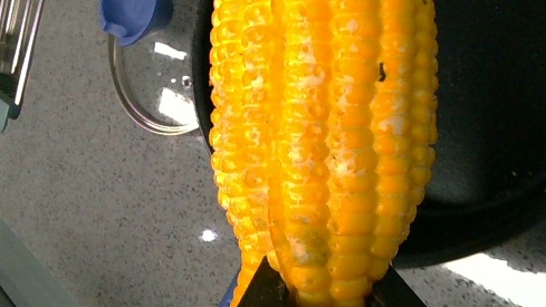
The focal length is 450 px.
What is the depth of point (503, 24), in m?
0.20
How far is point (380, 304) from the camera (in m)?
0.08
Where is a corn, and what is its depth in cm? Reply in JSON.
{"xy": [324, 47], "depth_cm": 7.8}
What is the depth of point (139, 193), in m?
0.35
